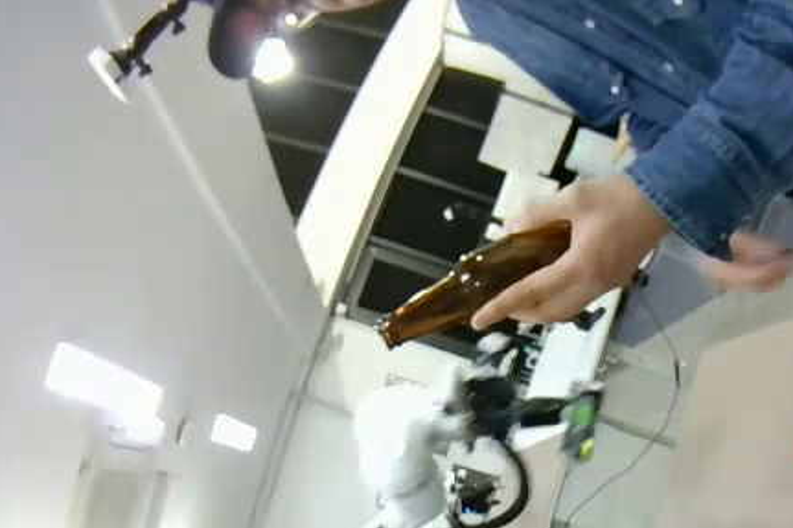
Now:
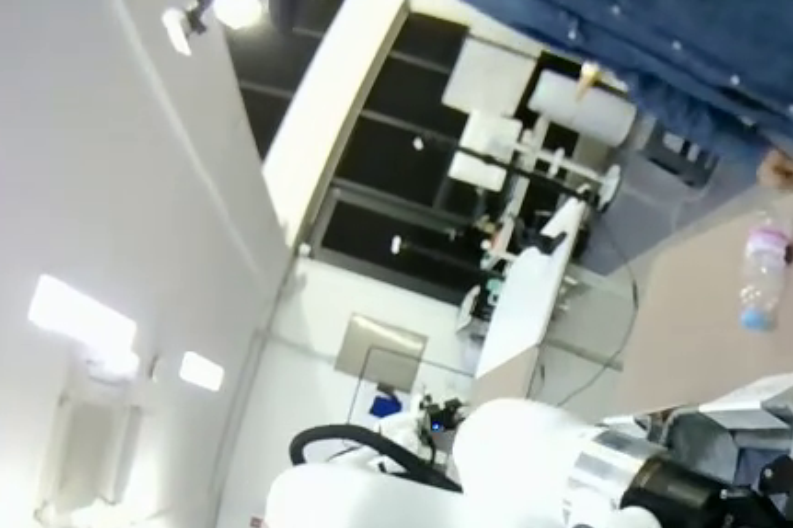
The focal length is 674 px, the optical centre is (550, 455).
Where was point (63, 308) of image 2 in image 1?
[82, 375]
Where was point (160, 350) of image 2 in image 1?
[189, 414]
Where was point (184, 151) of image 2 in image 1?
[212, 211]
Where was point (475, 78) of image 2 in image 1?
[512, 134]
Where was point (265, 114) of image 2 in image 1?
[299, 170]
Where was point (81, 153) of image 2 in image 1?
[100, 215]
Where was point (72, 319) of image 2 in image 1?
[94, 384]
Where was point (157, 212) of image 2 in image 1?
[183, 274]
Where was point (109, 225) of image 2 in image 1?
[132, 288]
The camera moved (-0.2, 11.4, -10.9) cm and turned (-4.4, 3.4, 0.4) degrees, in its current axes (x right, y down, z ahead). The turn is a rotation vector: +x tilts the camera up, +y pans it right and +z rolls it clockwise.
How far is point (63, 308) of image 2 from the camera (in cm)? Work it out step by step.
Match in image 1: (82, 375)
Lens distortion: too large to triangulate
Depth ≈ 207.0 cm
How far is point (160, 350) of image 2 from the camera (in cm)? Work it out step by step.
Match in image 1: (189, 414)
Lens distortion: too large to triangulate
Depth ≈ 321.7 cm
